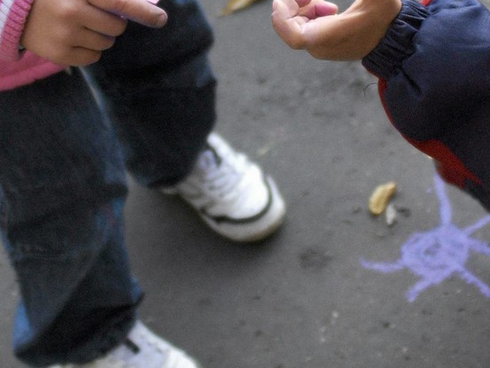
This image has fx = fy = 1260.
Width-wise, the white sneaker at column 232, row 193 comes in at 3 in.
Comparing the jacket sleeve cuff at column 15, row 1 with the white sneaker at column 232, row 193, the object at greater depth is the white sneaker.
